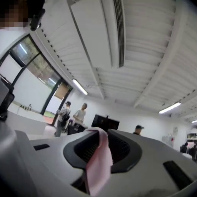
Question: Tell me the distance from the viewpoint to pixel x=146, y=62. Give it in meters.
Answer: roughly 0.96 meters

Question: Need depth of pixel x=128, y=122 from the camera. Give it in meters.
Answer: roughly 2.67 meters

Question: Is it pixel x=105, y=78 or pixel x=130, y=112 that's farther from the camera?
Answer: pixel x=130, y=112

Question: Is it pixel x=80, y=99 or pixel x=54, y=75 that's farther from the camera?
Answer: pixel x=80, y=99

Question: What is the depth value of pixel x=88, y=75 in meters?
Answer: roughly 2.33 meters

